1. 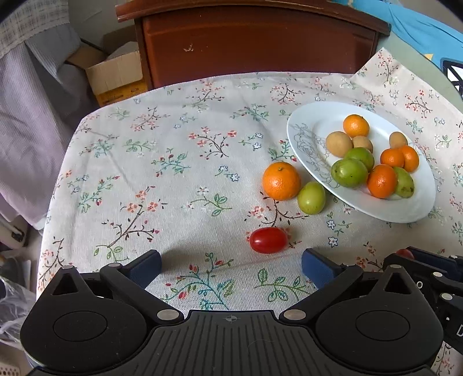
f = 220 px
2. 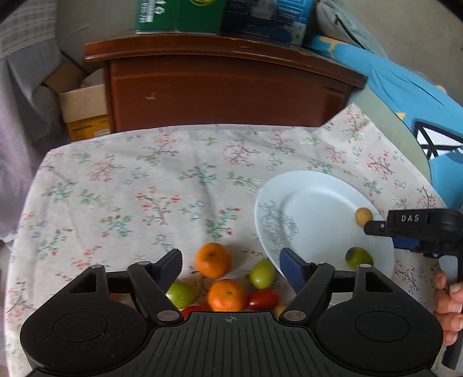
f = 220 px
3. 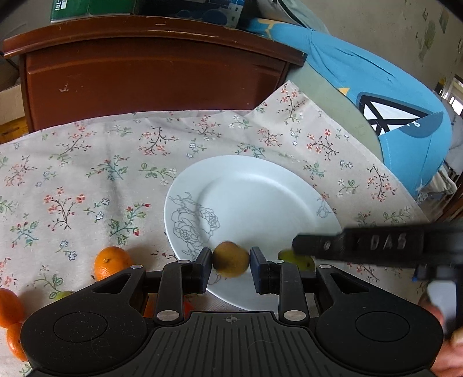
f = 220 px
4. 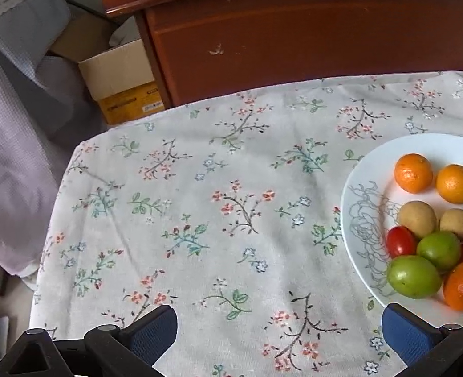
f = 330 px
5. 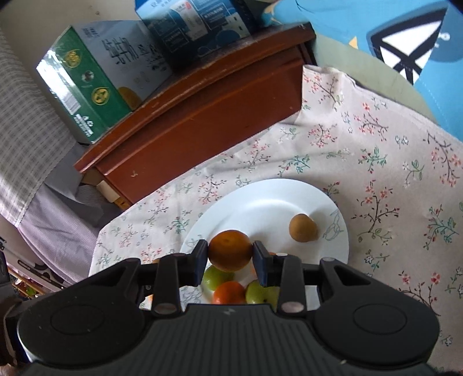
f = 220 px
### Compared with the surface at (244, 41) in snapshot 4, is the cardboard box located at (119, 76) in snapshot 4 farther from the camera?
Yep.

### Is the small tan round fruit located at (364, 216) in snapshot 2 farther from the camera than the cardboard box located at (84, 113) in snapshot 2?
Nope.

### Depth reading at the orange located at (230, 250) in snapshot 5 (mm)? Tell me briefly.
Maybe 134 mm.

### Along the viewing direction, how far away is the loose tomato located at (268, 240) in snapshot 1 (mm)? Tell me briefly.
Somewhere near 148 mm.

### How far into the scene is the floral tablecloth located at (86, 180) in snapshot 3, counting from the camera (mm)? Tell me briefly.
The depth is 203 mm.

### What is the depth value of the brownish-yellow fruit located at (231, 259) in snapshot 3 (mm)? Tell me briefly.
It's about 145 mm away.

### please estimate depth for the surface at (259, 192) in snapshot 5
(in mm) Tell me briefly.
285 mm or so.

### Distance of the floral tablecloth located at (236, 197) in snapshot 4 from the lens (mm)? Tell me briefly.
It's 285 mm away.

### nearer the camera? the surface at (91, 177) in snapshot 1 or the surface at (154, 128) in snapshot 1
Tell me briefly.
The surface at (91, 177) in snapshot 1, by the look of it.

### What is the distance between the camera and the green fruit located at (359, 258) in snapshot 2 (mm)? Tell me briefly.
The camera is 208 mm from the green fruit located at (359, 258) in snapshot 2.

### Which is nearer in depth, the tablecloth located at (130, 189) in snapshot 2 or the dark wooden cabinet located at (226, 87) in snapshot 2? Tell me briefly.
The tablecloth is in front.

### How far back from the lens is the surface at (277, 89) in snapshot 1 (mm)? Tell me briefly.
I'd estimate 296 mm.

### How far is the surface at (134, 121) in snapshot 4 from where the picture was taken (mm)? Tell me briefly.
Close to 389 mm.

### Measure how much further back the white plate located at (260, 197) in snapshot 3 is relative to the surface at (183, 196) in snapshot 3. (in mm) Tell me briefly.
42 mm.

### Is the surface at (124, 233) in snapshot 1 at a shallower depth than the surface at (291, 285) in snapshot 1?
Nope.

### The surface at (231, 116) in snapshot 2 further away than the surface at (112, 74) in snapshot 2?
Yep.

